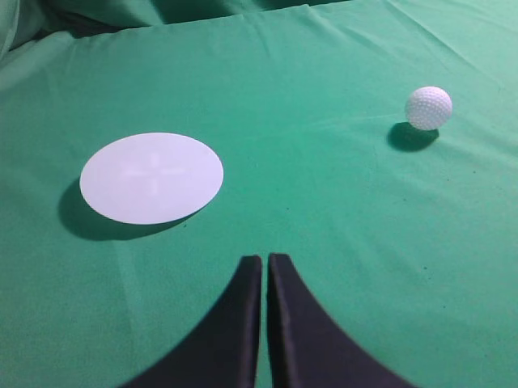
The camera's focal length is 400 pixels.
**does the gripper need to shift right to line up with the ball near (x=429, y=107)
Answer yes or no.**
Yes

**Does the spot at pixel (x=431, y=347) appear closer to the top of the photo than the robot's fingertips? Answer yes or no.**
No.

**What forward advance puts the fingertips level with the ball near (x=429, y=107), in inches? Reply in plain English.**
The fingertips would draw even with the ball near (x=429, y=107) after a forward move of 9.9 inches.

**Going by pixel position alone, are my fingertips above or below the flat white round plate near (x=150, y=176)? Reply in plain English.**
The fingertips appear below the flat white round plate near (x=150, y=176) in the photo.

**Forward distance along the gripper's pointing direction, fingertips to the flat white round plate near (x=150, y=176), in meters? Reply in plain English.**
Counting only the direction the gripper points, the flat white round plate near (x=150, y=176) is ahead of the jaw tips by 0.219 meters.

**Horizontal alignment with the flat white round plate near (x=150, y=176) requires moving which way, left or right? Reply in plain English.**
Relative to my fingers, the flat white round plate near (x=150, y=176) is on my left.

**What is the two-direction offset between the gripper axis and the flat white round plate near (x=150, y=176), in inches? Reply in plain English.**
To center the flat white round plate near (x=150, y=176) on the tool axis, the gripper moves 3.8 inches left and 1.9 inches down.

